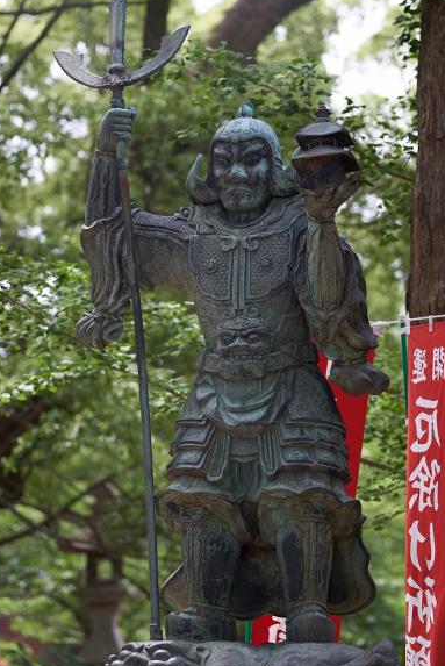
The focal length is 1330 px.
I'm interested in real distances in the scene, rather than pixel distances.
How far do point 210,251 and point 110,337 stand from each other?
0.58 m

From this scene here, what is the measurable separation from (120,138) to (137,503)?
8.74m

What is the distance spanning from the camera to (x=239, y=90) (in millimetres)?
8972

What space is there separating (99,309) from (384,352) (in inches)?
182

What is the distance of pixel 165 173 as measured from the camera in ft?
40.6

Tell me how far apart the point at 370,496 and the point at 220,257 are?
416 centimetres

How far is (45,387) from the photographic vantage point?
8.73m

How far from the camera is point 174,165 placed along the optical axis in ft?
41.0

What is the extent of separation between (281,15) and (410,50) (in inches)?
164

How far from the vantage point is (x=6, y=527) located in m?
16.9

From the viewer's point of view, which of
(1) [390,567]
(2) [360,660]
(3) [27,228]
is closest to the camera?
(2) [360,660]

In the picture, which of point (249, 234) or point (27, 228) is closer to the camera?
point (249, 234)

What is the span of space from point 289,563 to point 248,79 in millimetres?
4896

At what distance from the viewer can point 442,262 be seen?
7.56 meters

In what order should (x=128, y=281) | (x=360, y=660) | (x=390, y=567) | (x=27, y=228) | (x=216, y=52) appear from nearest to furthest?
1. (x=360, y=660)
2. (x=128, y=281)
3. (x=216, y=52)
4. (x=27, y=228)
5. (x=390, y=567)

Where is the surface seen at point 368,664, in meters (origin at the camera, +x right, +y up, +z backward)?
(0.49, -1.12, -4.46)

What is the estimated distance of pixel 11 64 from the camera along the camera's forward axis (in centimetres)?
1389

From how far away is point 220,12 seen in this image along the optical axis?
46.9 ft

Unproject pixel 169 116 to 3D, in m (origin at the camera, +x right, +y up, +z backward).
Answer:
(-0.49, 1.96, -12.14)

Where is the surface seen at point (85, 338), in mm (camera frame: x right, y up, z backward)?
(-562, -24, -5454)

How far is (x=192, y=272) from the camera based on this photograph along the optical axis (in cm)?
525

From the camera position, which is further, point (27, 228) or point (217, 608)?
point (27, 228)
